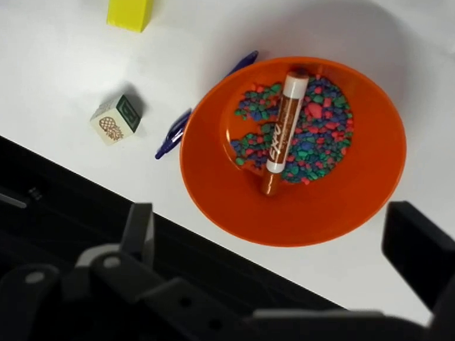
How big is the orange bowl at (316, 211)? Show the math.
True size ≈ 17.4 cm
Opposite edges: (180, 151), (405, 151)
Size in pixels = 405 - 180 = 225 px
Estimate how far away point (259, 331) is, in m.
0.081
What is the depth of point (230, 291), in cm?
153.7
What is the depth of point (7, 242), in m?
1.525
